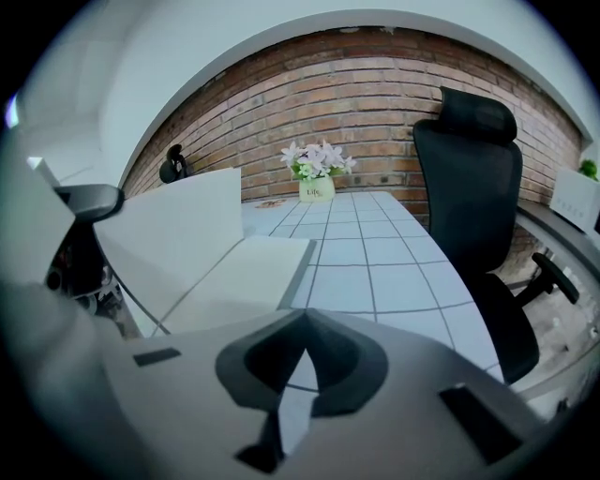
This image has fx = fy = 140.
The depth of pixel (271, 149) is 0.55 m.
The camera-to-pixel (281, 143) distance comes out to 0.53 m.
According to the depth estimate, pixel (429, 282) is 0.12 m from the camera.
